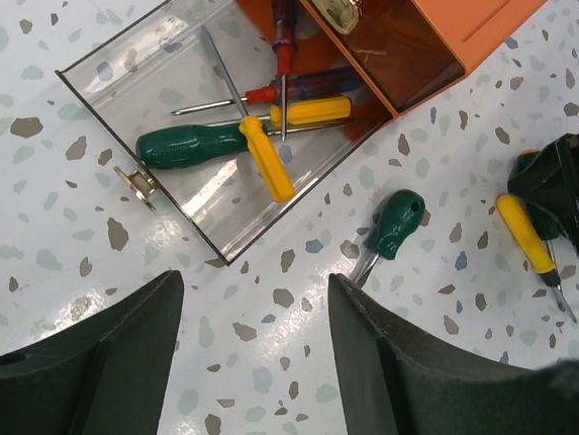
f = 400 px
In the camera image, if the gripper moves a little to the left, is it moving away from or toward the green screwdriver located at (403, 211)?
away from
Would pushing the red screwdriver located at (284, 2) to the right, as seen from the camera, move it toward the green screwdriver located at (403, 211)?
yes
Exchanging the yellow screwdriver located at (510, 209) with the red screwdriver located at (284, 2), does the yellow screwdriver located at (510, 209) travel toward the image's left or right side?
left
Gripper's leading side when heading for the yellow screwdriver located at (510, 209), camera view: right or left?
right
